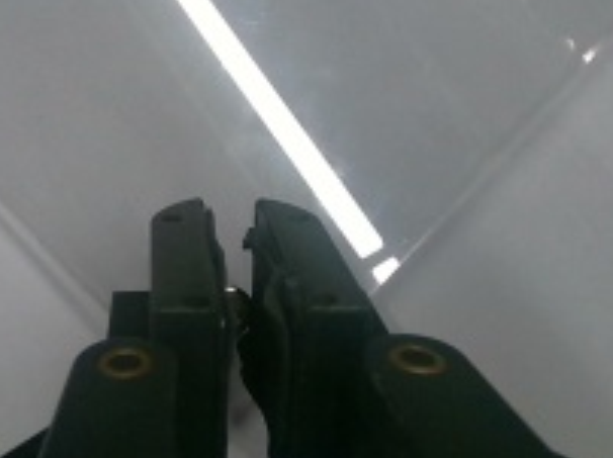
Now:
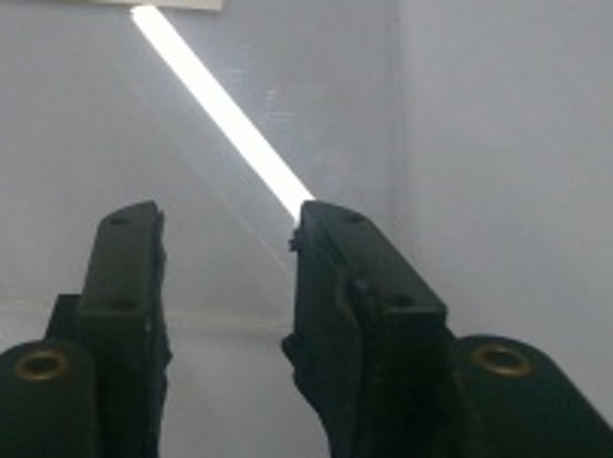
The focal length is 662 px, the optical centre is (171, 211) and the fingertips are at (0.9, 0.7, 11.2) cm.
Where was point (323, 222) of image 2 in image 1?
[271, 221]
